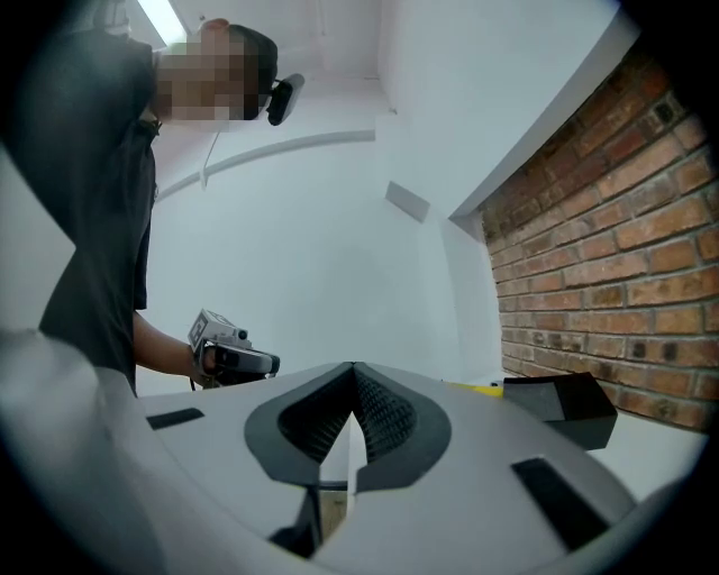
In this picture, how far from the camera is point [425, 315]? 0.756 m
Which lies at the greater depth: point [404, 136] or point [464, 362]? point [404, 136]
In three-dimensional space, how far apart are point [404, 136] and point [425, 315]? 0.974 m
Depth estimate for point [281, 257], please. 0.802 m
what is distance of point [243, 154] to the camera 0.866 m
